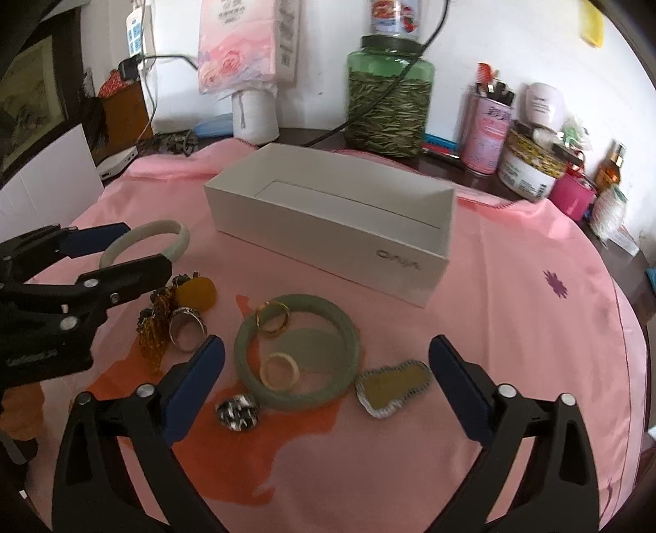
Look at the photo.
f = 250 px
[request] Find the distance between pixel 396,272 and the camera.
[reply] Roughly 14.8 centimeters from the viewpoint.
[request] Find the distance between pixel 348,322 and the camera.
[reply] Roughly 14.2 centimeters from the viewpoint.
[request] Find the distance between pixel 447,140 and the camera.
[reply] Roughly 34.6 centimeters from the viewpoint.
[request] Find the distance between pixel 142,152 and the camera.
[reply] Roughly 40.9 centimeters from the viewpoint.
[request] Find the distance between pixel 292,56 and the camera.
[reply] Roughly 27.4 centimeters from the viewpoint.
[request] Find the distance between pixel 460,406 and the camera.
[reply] Roughly 7.3 centimeters from the viewpoint.
